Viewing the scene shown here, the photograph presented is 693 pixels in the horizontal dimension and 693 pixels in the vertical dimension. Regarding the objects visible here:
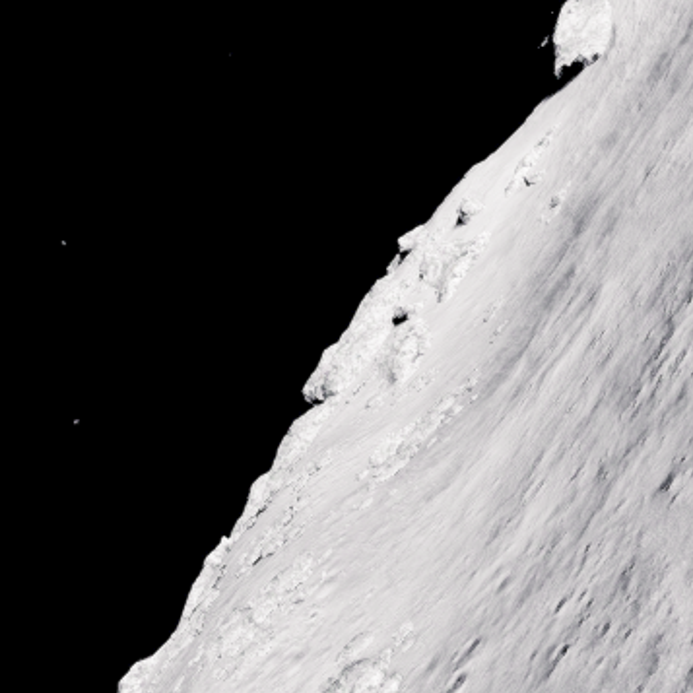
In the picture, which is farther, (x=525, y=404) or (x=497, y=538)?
(x=525, y=404)

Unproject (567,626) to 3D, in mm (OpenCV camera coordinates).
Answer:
(4672, 6107, 13848)

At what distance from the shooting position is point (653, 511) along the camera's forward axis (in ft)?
46.8

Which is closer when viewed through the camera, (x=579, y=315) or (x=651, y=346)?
(x=651, y=346)

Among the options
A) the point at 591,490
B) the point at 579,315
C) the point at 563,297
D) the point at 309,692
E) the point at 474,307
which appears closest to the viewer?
the point at 591,490

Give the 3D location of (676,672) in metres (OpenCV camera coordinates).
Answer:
(5.06, 5.16, 10.25)

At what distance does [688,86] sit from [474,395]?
23897 millimetres

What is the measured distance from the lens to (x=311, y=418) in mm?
75156

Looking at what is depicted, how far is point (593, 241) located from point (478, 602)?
2799 centimetres

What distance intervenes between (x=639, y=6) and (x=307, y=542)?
76944mm

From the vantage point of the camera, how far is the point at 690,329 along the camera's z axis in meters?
19.3

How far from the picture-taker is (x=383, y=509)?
3216cm

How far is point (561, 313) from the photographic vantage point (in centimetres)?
3477

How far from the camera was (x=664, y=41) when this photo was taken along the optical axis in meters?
68.0

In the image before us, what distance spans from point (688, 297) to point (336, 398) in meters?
55.3

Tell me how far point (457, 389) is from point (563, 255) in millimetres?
12434

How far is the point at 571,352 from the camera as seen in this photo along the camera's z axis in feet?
92.4

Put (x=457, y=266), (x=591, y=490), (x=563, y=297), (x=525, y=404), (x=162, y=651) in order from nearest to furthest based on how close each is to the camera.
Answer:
(x=591, y=490) → (x=525, y=404) → (x=563, y=297) → (x=162, y=651) → (x=457, y=266)

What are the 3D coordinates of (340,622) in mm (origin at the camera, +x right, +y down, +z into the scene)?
(-294, 11617, 25263)

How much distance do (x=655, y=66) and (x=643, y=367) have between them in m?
54.5

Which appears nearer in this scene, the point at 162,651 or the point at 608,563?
the point at 608,563

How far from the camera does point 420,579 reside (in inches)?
922

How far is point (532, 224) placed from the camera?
66944mm
